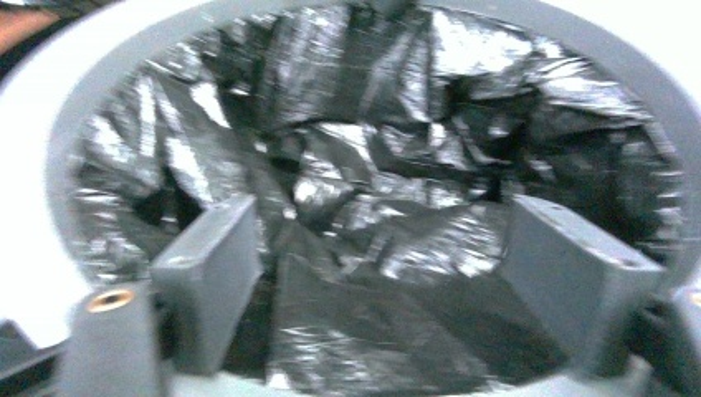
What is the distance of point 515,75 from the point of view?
188 millimetres

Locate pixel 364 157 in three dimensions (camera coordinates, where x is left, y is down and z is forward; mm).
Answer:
(-10, -28, 249)

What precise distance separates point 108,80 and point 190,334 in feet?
0.463

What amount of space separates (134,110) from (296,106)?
4.02 inches

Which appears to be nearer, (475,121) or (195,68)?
(195,68)

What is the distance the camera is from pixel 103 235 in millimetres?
128

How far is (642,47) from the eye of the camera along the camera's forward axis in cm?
14.8

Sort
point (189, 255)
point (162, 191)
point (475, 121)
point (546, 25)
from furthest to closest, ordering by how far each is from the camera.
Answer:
1. point (475, 121)
2. point (546, 25)
3. point (162, 191)
4. point (189, 255)

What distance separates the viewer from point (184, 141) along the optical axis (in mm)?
165

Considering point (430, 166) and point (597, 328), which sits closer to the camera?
point (597, 328)

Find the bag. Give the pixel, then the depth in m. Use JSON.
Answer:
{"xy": [372, 124], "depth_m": 0.251}

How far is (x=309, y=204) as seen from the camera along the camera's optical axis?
22.3cm

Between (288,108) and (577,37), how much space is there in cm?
16.6

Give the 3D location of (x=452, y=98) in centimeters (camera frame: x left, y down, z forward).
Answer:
(-6.1, -6.0, 21.5)

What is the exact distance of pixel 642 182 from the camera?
13.6 centimetres

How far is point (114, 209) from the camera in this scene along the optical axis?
13.8 centimetres

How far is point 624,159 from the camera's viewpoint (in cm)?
14.6

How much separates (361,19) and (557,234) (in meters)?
0.196
